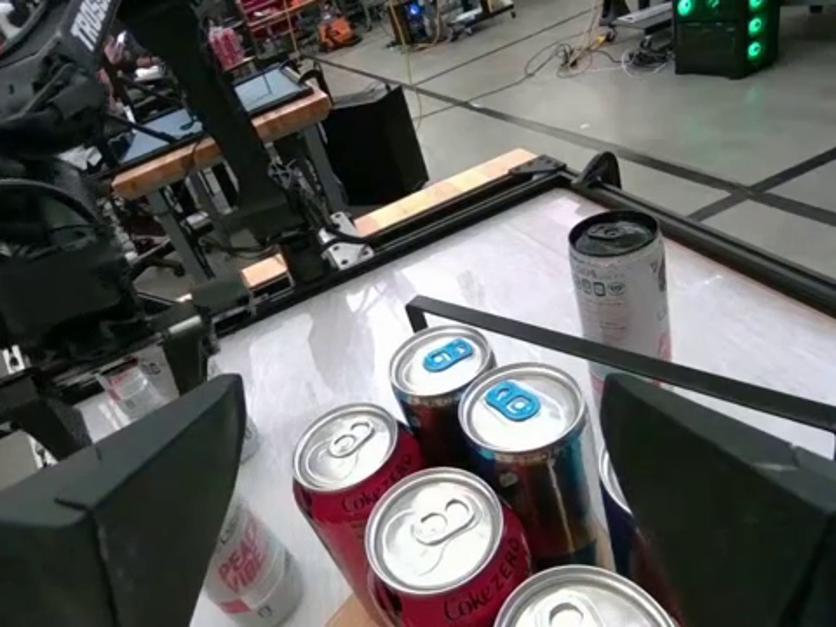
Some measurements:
Prompt: How far are the tips of the gripper jaws from the Coke can at pixel x=441, y=357 in cm? Digits only.
Response: 17

